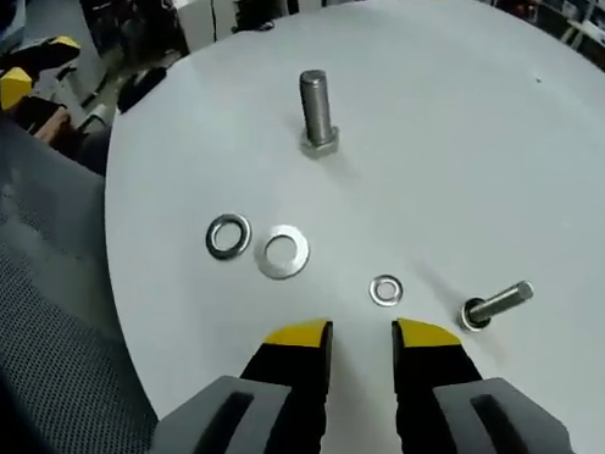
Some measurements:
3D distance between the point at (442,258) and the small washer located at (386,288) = 0.042 m
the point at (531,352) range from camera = 0.101 m
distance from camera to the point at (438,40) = 0.300 m
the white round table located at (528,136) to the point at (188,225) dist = 0.334 m
